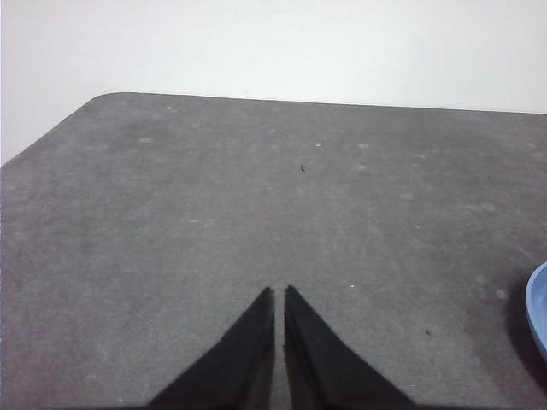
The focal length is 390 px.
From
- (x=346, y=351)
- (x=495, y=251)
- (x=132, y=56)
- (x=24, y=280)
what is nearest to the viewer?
(x=346, y=351)

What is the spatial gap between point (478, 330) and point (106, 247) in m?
0.300

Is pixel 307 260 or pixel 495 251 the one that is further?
pixel 495 251

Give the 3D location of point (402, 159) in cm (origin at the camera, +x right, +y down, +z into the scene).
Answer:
(16.5, -6.3, 52.6)

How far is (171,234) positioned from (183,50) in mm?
434

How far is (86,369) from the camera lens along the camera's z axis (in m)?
0.236

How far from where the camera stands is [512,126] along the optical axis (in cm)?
66.4

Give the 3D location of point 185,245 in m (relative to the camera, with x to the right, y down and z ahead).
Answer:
(-0.083, 0.035, 0.341)

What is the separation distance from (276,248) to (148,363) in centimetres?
14.3

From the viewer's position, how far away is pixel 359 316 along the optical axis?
28.3 cm

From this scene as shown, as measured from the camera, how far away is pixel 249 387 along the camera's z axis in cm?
7.9

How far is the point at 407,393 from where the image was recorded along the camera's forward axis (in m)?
0.233

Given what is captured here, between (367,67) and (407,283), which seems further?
(367,67)

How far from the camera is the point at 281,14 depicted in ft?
2.110

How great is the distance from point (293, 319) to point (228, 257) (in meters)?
0.238

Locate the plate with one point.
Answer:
(539,311)

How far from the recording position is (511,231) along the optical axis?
39.0 centimetres

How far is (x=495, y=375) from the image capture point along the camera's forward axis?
0.811 ft
